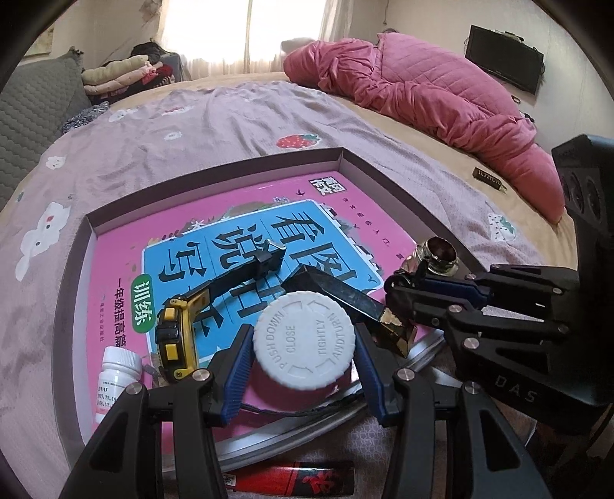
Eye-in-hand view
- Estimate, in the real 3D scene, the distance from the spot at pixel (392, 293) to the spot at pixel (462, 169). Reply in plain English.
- Straight-line distance, the spot at pixel (392, 293) to the spot at pixel (462, 169): 0.471 m.
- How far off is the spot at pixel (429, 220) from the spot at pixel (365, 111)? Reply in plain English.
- Straight-line distance, the spot at pixel (365, 111) to the spot at pixel (429, 220): 0.607 m.
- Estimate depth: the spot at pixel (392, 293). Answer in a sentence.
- The distance from the camera to the spot at pixel (392, 293) is 0.138 m.
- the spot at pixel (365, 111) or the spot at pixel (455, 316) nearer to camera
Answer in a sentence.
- The spot at pixel (365, 111) and the spot at pixel (455, 316) differ in depth, and the closer of them is the spot at pixel (455, 316).
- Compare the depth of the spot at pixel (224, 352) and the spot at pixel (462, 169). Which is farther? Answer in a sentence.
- Depth comparison of the spot at pixel (224, 352) and the spot at pixel (462, 169): the farther is the spot at pixel (462, 169).
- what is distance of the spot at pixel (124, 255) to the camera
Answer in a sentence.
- The z-distance from the camera to the spot at pixel (124, 255) is 0.163 m.
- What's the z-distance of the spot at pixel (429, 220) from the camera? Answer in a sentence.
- As far as I can tell, the spot at pixel (429, 220) is 0.187 m from the camera.
